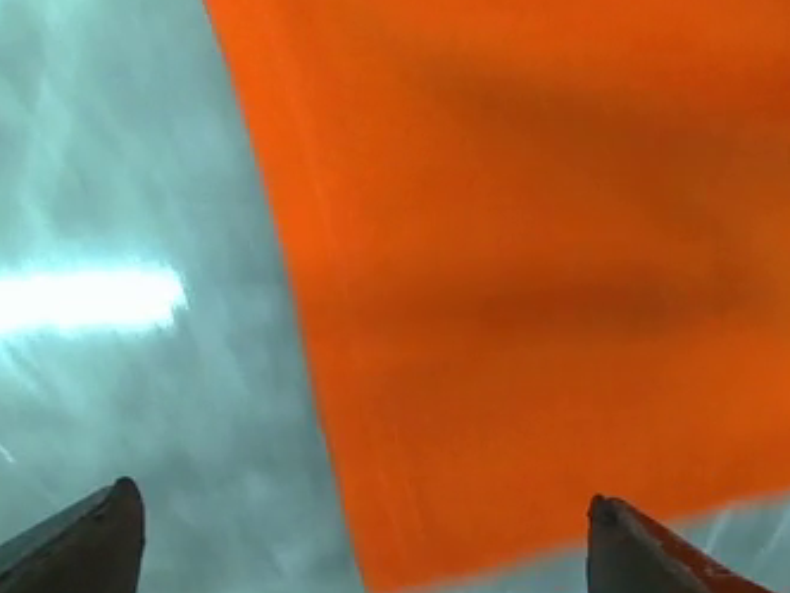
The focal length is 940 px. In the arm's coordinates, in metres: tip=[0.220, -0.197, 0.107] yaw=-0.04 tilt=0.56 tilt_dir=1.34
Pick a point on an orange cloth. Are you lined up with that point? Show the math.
Orange cloth: at (712, 163)
Where the gripper would land: (336, 349)
Offset right in the picture ≈ 0.091 m
Offset up in the picture ≈ 0.047 m
Picture right, in the arm's axes = (cos(yaw), sin(yaw)) = (cos(-0.04), sin(-0.04)) = (0.999, -0.040)
Picture up, in the arm's axes = (-sin(yaw), cos(yaw)) = (0.040, 0.999)
Move = offset right · picture right + offset up · picture up = 0.091 · (0.999, -0.040) + 0.047 · (0.040, 0.999) = (0.093, 0.043) m
Target = tip + move = (0.220, -0.197) + (0.093, 0.043) = (0.313, -0.154) m
Distance to move = √(0.093² + 0.043²) = 0.102 m
Lined up (within 0.02 m)? 0.102 ≥ 0.02, so no
